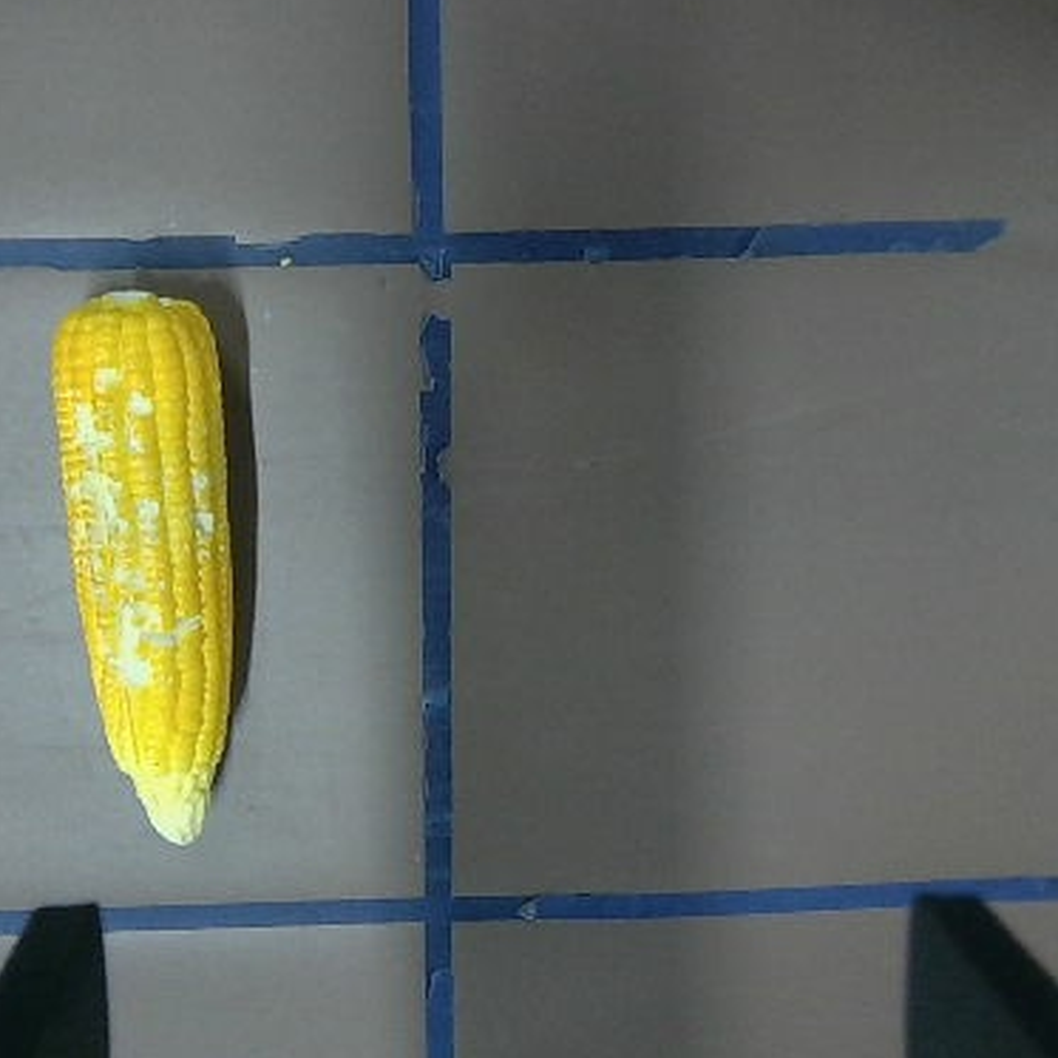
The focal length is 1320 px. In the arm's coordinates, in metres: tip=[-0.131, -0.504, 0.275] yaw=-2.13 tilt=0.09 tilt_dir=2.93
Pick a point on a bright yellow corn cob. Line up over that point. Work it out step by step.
Bright yellow corn cob: pixel (137, 381)
Where the gripper would land: (410, 467)
Offset right in the picture ~ -0.080 m
Offset up in the picture ~ 0.039 m
Picture right, in the arm's axes = (cos(yaw), sin(yaw)) = (cos(-2.13), sin(-2.13)) = (-0.531, -0.848)
Picture up, in the arm's axes = (-sin(yaw), cos(yaw)) = (0.848, -0.531)
Move = offset right * picture right + offset up * picture up = -0.080 * (-0.531, -0.848) + 0.039 * (0.848, -0.531) = (0.076, 0.047) m
Target = tip + move = (-0.131, -0.504) + (0.076, 0.047) = (-0.055, -0.457) m
Length of the move = sqrt(0.076**2 + 0.047**2) = 0.089 m
Already lined up (within 0.02 m)? 0.089 >= 0.02, so no
